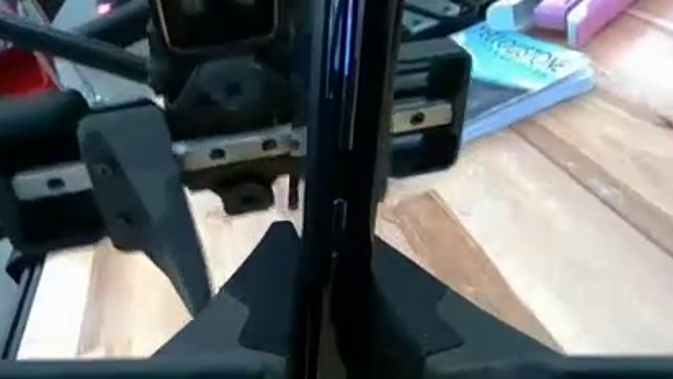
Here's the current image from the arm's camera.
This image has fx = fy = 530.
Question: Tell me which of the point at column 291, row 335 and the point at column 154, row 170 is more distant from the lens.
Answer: The point at column 154, row 170

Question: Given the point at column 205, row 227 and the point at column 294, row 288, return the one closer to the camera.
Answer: The point at column 294, row 288

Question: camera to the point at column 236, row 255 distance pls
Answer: About 37.5 cm

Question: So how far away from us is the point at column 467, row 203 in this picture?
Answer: About 34.8 cm

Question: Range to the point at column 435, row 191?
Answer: About 36.5 cm

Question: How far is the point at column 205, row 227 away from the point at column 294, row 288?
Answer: About 35.3 cm

